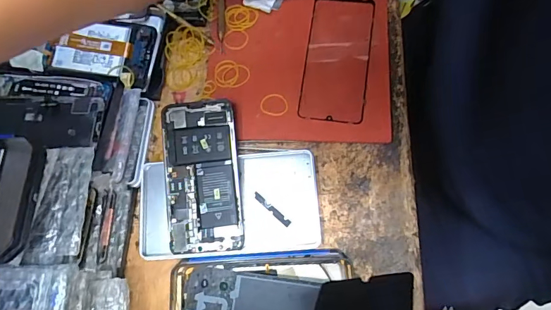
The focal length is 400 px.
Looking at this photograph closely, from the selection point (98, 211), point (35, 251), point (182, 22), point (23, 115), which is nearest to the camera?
point (35, 251)

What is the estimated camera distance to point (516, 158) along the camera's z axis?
33.8 cm

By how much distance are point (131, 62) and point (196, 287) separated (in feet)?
0.815

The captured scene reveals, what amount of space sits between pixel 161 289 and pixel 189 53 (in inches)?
10.31

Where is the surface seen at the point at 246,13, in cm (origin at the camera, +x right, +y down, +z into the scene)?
(-3.3, -16.5, 46.1)

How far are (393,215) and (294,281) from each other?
117 millimetres

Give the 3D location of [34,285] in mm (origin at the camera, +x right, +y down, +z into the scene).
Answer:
(-162, 88, 267)

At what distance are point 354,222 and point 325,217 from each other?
0.098ft

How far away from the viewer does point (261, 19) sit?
1.516 ft

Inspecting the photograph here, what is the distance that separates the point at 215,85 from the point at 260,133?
77mm

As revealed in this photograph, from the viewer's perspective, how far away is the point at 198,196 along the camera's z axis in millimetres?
405

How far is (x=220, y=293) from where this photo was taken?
377 millimetres

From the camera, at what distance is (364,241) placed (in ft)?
1.279

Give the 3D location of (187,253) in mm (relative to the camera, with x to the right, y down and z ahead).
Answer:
(-88, 99, 394)

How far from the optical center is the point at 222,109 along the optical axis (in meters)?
0.413

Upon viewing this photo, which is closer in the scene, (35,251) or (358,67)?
(35,251)

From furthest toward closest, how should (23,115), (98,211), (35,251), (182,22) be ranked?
(182,22) > (23,115) > (98,211) > (35,251)

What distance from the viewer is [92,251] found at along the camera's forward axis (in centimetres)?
34.7

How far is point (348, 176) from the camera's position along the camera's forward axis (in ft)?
1.342

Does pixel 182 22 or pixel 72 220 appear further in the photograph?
pixel 182 22

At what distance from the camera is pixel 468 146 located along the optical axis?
0.395 meters

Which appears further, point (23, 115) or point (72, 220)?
point (23, 115)

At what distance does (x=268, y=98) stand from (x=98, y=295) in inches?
9.90
